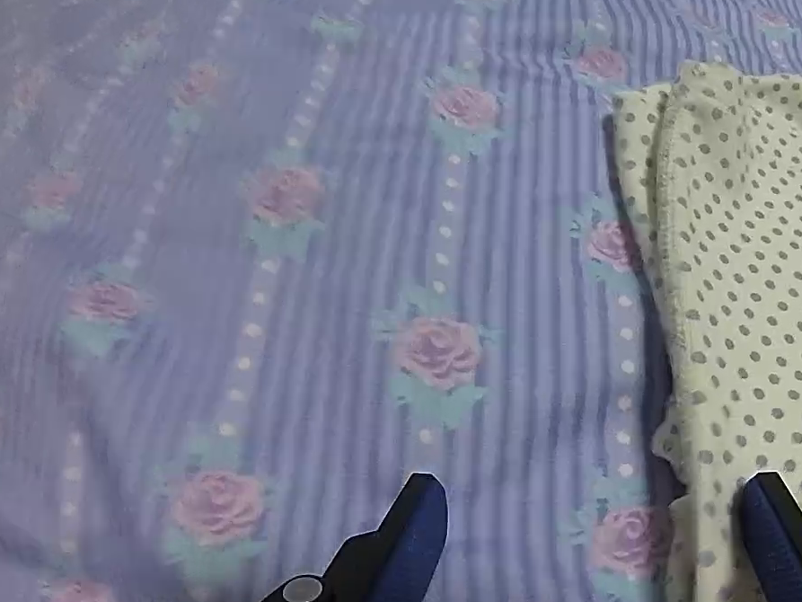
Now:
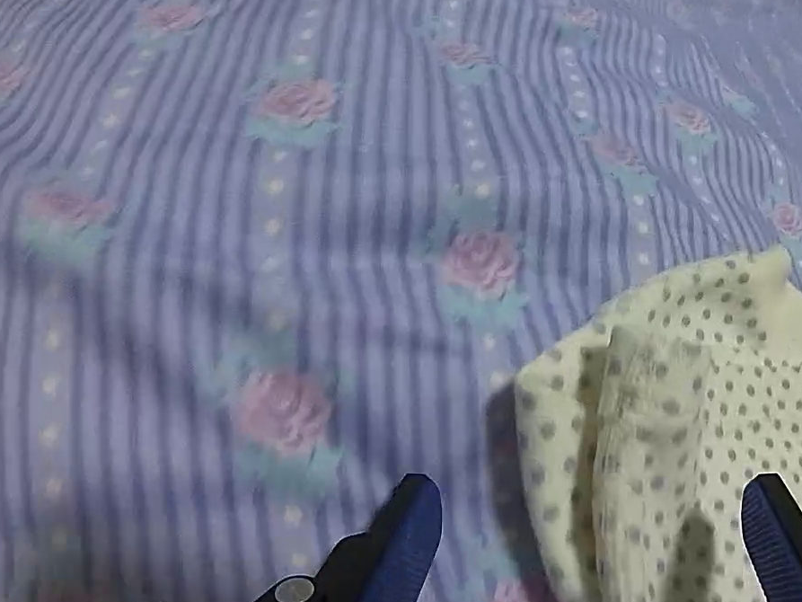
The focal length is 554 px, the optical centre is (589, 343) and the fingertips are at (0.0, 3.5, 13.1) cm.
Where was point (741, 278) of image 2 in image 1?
[794, 86]
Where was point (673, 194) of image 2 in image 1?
[748, 52]
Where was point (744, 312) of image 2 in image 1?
out of view
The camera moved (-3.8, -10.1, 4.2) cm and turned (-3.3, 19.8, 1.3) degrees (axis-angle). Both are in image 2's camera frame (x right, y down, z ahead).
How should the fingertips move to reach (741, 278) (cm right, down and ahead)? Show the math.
In image 1: (794, 86)
Lens distortion: too large to triangulate
Estimated depth ≈ 17.4 cm
Right of the camera = (x - centre x) * depth / focal length = (741 - 589) * 17.4 / 554 = 4.8 cm
Down from the camera = (y - centre y) * depth / focal length = (278 - 343) * 17.4 / 554 = -2.0 cm
From the fingertips = (right, down, depth) - fingertips = (4.8, -2.0, 17.4) - (0.0, 3.5, 13.1) = (4.8, -5.5, 4.3) cm
If I closed now, would that point be between the fingertips? no
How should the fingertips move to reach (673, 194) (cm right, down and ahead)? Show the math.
In image 1: (748, 52)
Lens distortion: too large to triangulate
Estimated depth ≈ 19.5 cm
Right of the camera ≈ 3.1 cm
Down from the camera ≈ -5.4 cm
From the fingertips = (right, down, depth) - fingertips = (3.1, -5.4, 19.5) - (0.0, 3.5, 13.1) = (3.1, -8.9, 6.4) cm
If I closed now, would that point be between the fingertips? no
